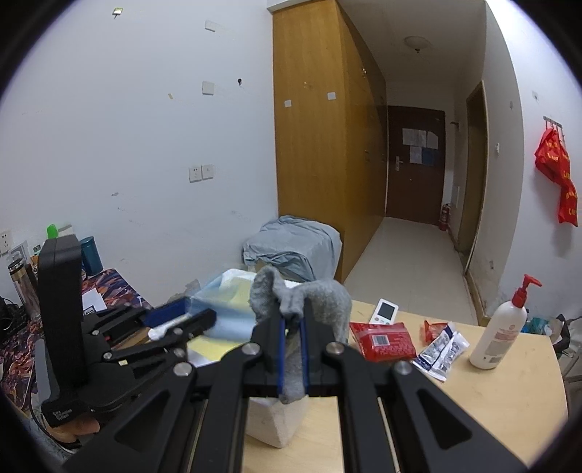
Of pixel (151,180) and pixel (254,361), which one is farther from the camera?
pixel (151,180)
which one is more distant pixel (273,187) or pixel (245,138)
pixel (273,187)
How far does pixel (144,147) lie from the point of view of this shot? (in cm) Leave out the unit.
80.8
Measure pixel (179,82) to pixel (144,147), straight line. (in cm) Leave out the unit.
42.1
